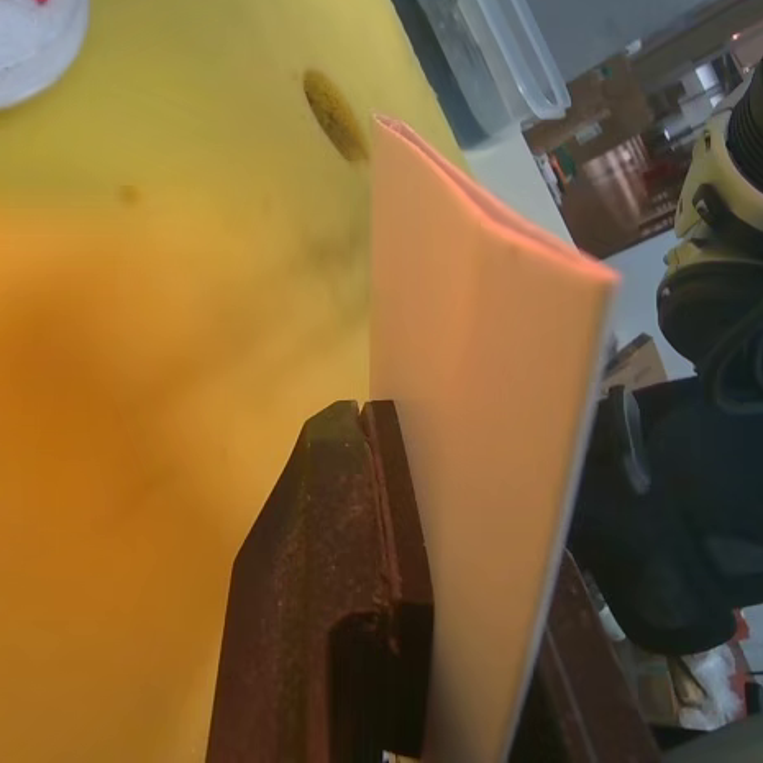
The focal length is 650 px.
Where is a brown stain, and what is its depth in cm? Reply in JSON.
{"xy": [332, 110], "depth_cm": 25.2}
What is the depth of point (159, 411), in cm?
13.5
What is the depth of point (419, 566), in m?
0.06
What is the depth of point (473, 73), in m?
0.42
